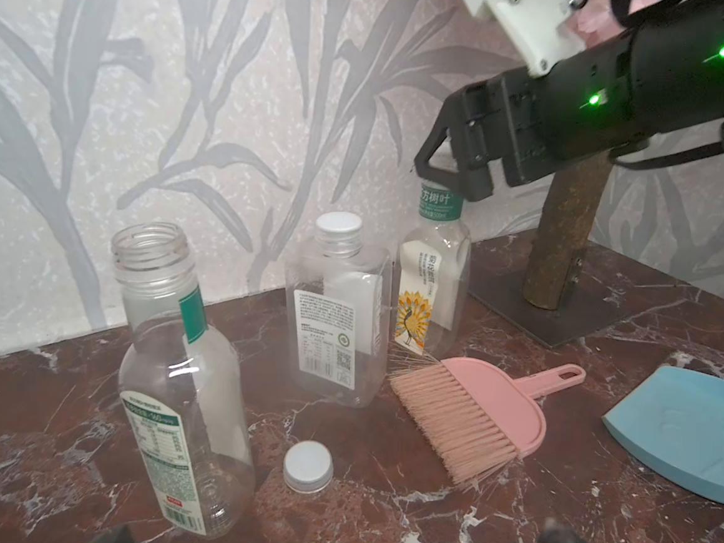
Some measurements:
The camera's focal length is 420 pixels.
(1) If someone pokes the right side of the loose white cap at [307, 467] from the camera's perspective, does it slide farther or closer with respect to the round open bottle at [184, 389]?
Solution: closer
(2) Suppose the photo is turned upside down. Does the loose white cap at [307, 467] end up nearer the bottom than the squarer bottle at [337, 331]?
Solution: no
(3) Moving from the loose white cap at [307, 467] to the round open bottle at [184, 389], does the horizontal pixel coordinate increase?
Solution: no
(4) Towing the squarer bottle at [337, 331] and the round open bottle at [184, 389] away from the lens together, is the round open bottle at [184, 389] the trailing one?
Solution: yes
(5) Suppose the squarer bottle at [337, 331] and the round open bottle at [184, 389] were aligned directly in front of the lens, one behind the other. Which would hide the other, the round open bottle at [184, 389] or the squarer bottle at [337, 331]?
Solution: the round open bottle
